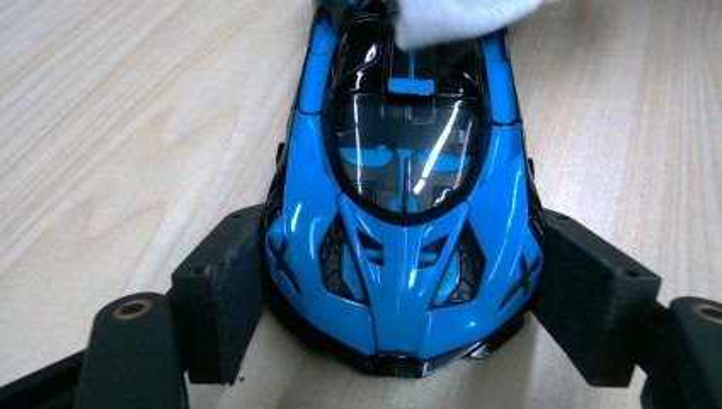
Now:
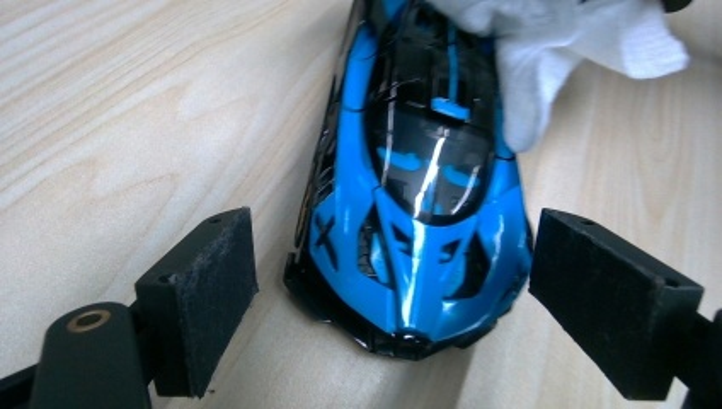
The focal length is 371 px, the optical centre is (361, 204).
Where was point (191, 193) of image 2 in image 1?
[178, 218]
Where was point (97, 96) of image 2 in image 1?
[91, 138]
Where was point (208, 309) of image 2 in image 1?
on the gripper
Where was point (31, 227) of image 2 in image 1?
[39, 273]
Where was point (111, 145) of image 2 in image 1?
[104, 183]
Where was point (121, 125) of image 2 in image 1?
[112, 162]
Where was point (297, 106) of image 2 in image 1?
[279, 108]
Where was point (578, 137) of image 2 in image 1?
[624, 74]
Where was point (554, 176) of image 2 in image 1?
[592, 129]
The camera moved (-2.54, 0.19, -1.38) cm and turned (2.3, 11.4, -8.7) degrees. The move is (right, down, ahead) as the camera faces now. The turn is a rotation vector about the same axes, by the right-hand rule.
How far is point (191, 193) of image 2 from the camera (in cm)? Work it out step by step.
Same point in image 1: (178, 218)
Lens distortion: small
Corrected for the turn = (178, 218) rotated by (-2.3, -11.4, 8.7) degrees = (74, 198)
Parallax in x = 74 - 191 = -117 px
Pixels from centre = 74 - 361 = -287 px
Depth = (focal length · move right - pixels from centre · move ahead) / parallax = (371 · (-2.54) - (-287) · (-1.38)) / (-117) = (-942.34 - 396.06) / (-117) = -1338.4 / (-117) = 11.4 cm
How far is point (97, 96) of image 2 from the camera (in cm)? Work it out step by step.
Same point in image 1: (91, 138)
Lens distortion: small
Corrected for the turn = (91, 138) rotated by (-2.3, -11.4, 8.7) degrees = (-23, 89)
Parallax in x = -23 - 97 = -120 px
Pixels from centre = -23 - 361 = -384 px
Depth = (focal length · move right - pixels from centre · move ahead) / parallax = (371 · (-2.54) - (-384) · (-1.38)) / (-120) = (-942.34 - 529.92) / (-120) = -1472.26 / (-120) = 12.3 cm
